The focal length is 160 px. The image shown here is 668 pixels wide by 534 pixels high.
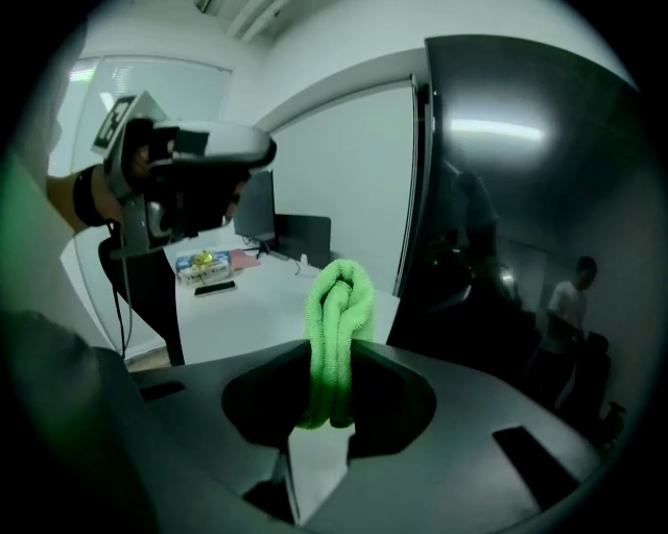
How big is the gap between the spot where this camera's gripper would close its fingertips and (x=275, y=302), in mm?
416

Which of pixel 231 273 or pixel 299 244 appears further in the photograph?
pixel 299 244

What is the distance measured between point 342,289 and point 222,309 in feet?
1.545

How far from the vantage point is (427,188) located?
8.6 cm

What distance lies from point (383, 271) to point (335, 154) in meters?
0.694

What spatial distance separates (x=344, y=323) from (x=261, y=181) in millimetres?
802

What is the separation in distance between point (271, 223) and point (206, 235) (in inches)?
32.39

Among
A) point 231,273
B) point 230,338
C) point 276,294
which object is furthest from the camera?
point 231,273

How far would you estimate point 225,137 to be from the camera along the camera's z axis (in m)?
0.083

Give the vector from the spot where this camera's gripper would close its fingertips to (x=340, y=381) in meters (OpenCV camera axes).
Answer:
(0.011, 0.022, -0.019)

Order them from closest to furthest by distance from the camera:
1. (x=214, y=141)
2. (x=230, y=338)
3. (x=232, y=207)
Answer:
(x=214, y=141), (x=232, y=207), (x=230, y=338)

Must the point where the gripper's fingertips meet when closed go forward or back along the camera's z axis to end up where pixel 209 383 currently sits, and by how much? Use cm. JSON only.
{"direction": "back", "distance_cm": 6.5}

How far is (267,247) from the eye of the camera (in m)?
0.986

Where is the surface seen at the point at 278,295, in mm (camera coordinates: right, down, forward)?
(-193, 108, 518)

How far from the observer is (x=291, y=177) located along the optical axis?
3.352 ft

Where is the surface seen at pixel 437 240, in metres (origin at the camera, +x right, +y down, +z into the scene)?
(0.063, -0.014, 0.086)

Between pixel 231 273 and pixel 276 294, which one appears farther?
pixel 231 273

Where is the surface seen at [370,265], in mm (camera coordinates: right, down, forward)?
(185, 7, 811)

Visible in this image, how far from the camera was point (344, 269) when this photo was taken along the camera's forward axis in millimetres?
103

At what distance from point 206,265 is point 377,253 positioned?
2.452 ft

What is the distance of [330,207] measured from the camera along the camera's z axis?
882 millimetres

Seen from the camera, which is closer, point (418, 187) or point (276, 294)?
point (276, 294)

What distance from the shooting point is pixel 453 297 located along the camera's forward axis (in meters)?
0.082

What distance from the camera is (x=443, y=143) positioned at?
7.4 centimetres

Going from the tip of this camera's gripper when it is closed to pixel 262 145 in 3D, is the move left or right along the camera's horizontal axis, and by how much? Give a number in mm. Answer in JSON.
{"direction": "left", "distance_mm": 49}

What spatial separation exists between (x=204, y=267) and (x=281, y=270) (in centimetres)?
33.2

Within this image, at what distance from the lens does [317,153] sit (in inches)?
33.47
